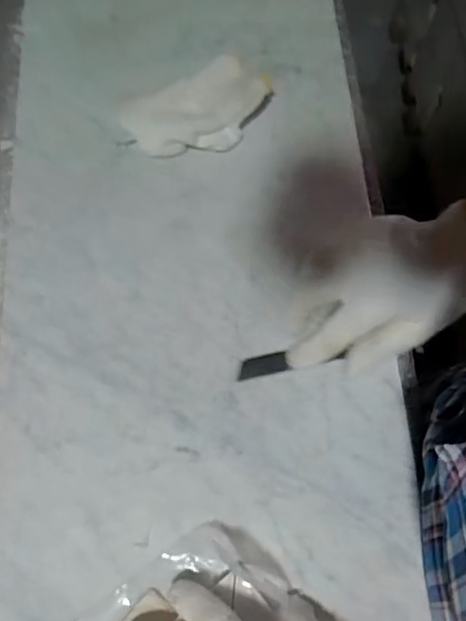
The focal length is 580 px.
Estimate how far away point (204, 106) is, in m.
0.474
